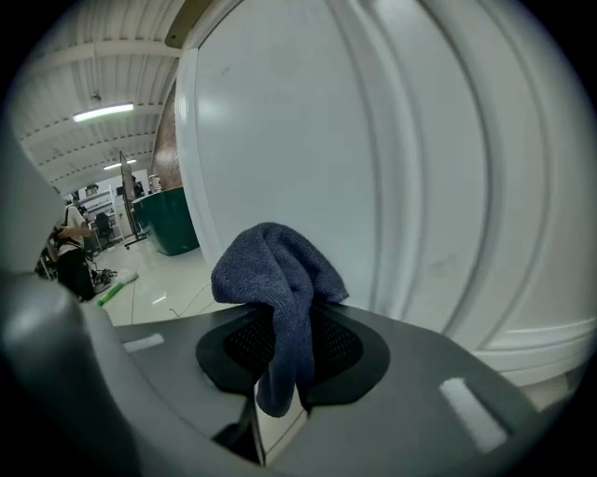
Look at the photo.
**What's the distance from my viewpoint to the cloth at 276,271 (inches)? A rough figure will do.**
3 inches

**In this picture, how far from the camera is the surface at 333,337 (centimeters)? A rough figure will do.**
7 centimeters

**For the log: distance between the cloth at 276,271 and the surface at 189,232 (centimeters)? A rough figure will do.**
128 centimeters

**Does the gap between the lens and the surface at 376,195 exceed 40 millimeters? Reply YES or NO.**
YES

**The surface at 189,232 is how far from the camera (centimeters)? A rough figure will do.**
100 centimeters

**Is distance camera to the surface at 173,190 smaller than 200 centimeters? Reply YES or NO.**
YES

